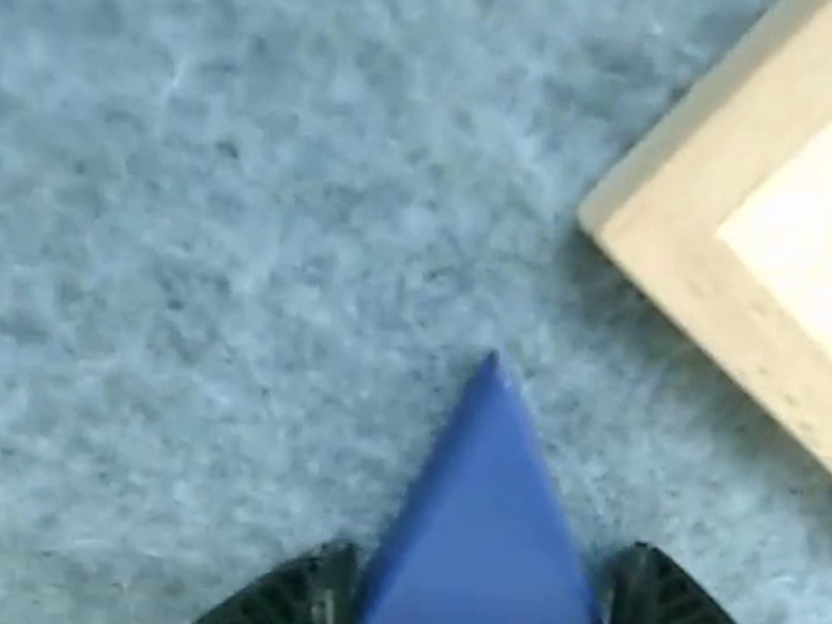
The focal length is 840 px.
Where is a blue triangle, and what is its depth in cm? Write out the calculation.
Position in the image: (476, 591)
Opposite edges: (361, 611), (569, 536)
Apparent size = sqrt((569 - 361)^2 + (611 - 536)^2) = 221 px
Real size ≈ 2.9 cm
Depth = focal length * real size / apparent size = 840 * 2.9 / 221 = 11.0 cm
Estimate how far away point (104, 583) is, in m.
0.114
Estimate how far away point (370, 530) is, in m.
0.112
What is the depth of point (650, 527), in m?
0.118
